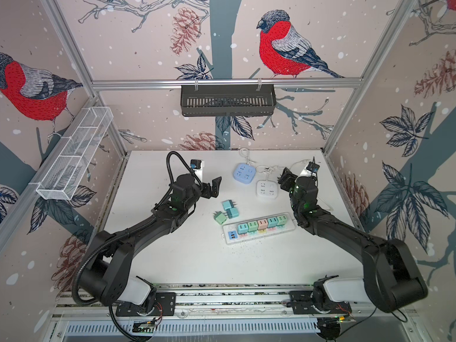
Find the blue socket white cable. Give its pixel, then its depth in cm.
(248, 160), 116.5 cm
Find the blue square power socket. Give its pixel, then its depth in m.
(243, 172), 1.089 m
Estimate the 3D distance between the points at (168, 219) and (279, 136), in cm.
86.2
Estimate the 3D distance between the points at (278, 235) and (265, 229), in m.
0.067
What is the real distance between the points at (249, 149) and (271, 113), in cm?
36.1
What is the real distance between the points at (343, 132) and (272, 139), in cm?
36.1
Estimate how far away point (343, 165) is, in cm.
110.8
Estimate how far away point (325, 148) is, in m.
1.239
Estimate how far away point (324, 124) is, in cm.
115.0
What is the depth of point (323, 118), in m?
1.106
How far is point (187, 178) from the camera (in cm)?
67.2
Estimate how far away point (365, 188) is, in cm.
94.5
